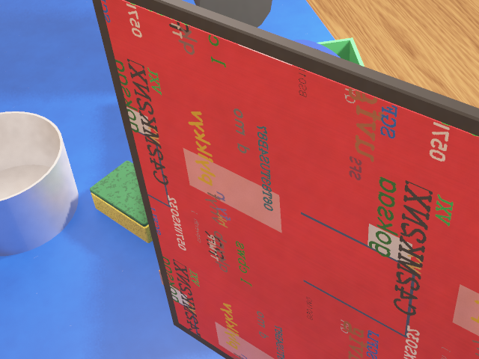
**Estimate the true distance between the point at column 260, row 199 and the point at column 119, row 164. (Unit: millimetres) Roughly is fine.**
It's about 594 millimeters.

**distance from camera to the point at column 327, row 140? (Unit: millimetres) Roughly is fine.**
That's 394 millimeters.

**The point at column 119, row 164 or the point at column 260, row 199: which one is farther away from the camera?**
The point at column 119, row 164.

**How far from the camera would you say the point at column 452, row 34 is? (Unit: millimetres) Roughly is fine.**
2802 millimeters.

